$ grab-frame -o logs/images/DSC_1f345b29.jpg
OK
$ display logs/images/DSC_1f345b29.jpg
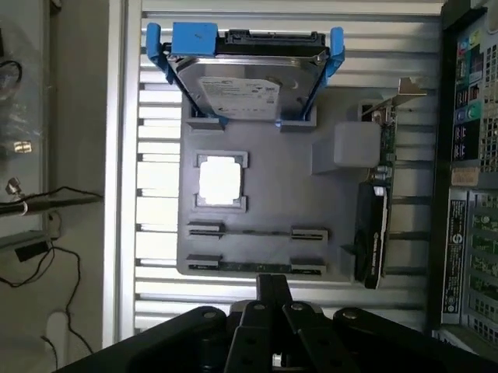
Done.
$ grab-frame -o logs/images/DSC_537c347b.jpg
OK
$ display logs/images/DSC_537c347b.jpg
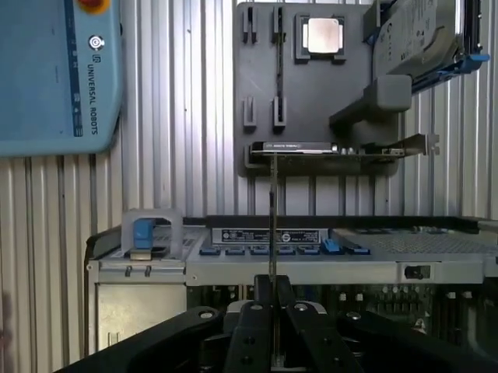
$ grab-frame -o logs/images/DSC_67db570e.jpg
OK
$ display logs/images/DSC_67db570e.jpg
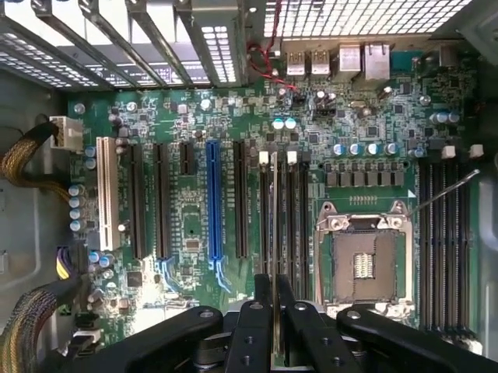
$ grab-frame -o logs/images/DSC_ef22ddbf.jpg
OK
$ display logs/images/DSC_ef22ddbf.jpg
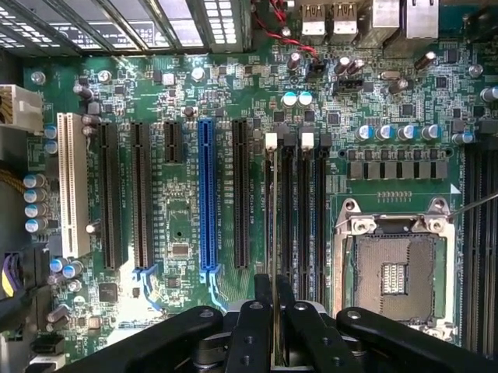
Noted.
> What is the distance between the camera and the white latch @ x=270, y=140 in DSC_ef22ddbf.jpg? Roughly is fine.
approximately 17 cm
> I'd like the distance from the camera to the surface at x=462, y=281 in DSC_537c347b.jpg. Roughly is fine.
approximately 23 cm
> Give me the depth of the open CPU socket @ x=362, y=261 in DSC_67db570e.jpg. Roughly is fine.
approximately 24 cm
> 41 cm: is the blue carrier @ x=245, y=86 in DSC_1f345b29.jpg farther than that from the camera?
nope
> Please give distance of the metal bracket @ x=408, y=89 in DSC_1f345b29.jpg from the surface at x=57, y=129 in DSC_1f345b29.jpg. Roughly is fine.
approximately 131 cm
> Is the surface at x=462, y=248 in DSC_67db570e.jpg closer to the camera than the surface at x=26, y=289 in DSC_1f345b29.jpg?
yep
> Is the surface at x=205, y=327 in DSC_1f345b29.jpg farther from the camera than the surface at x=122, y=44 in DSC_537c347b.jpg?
nope
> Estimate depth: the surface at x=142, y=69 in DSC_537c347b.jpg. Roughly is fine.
approximately 38 cm
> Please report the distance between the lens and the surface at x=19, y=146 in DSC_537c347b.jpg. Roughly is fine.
approximately 35 cm
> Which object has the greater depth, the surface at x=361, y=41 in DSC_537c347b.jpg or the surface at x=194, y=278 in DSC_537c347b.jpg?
the surface at x=361, y=41 in DSC_537c347b.jpg
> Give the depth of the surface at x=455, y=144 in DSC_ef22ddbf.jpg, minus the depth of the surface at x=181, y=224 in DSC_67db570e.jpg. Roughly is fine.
-5 cm
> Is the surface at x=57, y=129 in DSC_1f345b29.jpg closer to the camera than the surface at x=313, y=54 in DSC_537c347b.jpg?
nope
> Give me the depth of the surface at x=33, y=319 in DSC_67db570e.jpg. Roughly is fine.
approximately 17 cm
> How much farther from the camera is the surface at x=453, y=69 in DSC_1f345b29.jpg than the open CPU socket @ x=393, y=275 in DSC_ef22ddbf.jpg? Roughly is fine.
12 cm
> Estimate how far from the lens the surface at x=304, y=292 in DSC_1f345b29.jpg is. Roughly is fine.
approximately 34 cm
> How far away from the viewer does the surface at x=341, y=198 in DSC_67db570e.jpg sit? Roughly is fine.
approximately 24 cm
